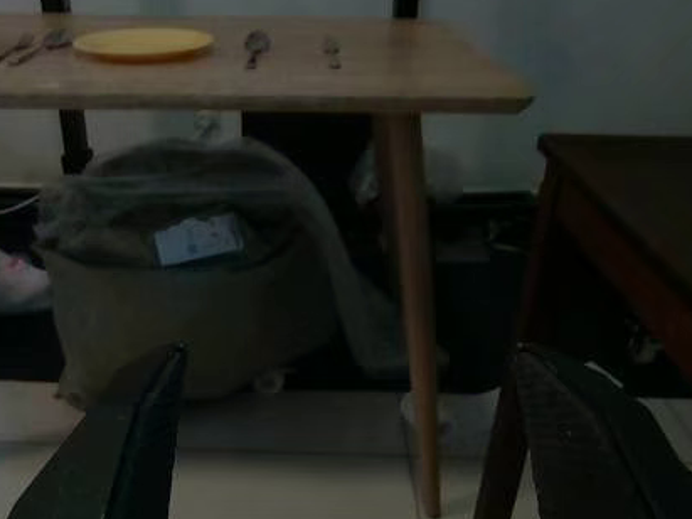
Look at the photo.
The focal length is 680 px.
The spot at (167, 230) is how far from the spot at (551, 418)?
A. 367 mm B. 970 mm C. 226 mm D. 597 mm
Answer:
B. 970 mm
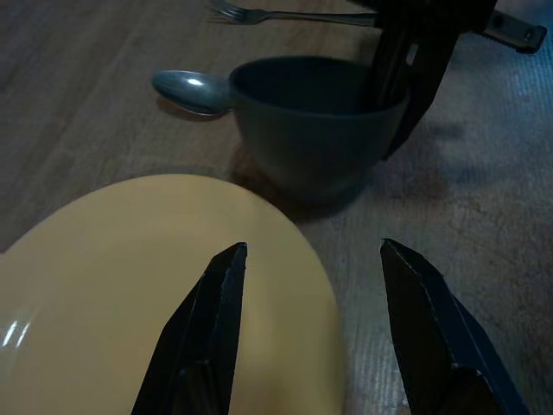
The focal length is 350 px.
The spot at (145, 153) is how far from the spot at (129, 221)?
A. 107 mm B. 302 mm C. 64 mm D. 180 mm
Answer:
C. 64 mm
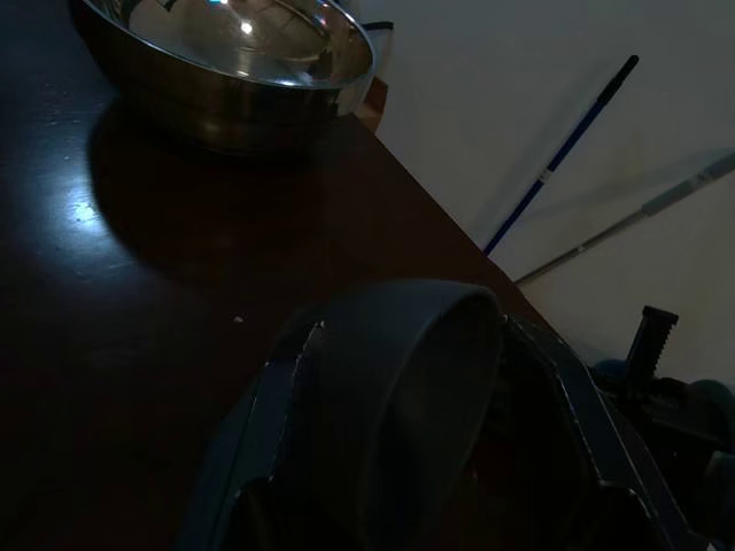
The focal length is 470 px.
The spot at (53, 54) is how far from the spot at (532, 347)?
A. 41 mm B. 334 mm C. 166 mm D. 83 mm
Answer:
B. 334 mm
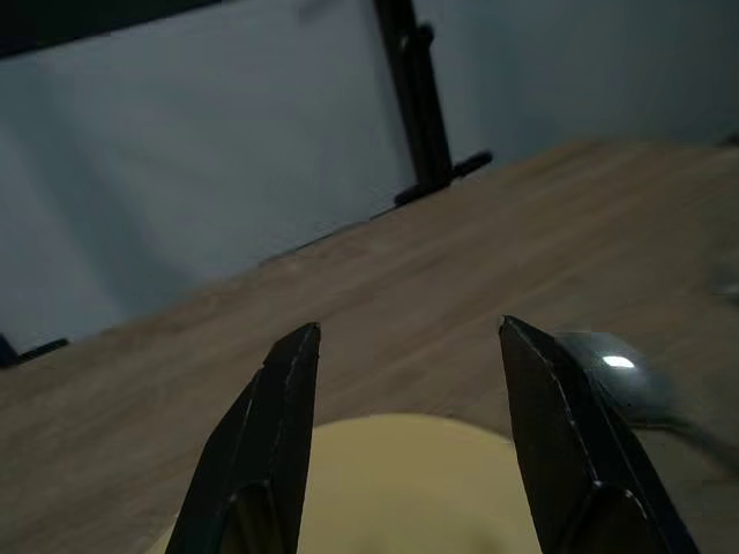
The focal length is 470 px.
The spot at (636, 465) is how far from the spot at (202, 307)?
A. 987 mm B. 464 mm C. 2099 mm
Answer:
B. 464 mm
